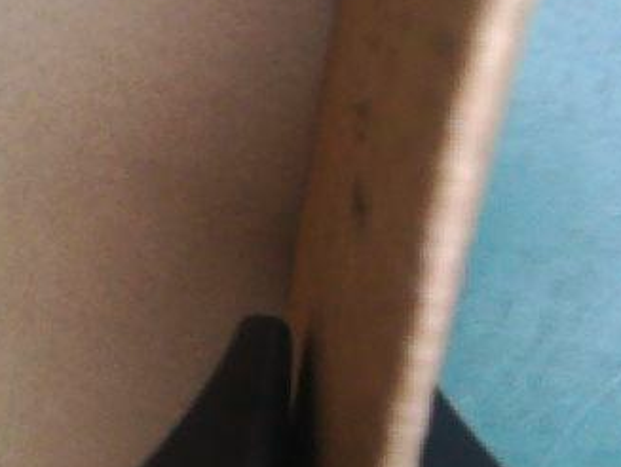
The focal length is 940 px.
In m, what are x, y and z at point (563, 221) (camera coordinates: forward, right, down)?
(0.166, 0.044, -0.002)

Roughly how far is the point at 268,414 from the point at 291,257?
7.0cm

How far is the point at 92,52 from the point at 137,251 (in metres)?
0.035

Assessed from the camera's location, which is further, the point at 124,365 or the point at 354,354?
the point at 124,365

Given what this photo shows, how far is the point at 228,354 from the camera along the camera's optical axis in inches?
4.22

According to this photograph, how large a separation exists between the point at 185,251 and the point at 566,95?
71 mm

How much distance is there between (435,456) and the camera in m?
0.088

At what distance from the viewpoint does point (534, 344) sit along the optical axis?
0.172 m

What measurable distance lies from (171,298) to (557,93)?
0.076 meters

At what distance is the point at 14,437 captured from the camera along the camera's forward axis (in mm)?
173

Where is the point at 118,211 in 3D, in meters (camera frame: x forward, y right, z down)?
(0.162, -0.033, -0.004)

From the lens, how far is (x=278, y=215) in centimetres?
16.2

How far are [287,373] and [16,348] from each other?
0.265 ft

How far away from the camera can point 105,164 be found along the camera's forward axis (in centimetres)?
16.0

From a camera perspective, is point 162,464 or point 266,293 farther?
point 266,293

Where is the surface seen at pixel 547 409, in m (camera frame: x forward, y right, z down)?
(0.176, 0.043, 0.032)

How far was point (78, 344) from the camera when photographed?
6.63 inches

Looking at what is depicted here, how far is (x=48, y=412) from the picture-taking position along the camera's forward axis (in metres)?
0.172

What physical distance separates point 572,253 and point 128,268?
0.078 metres

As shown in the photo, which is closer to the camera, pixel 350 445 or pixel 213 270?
pixel 350 445

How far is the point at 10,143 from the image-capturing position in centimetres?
15.8
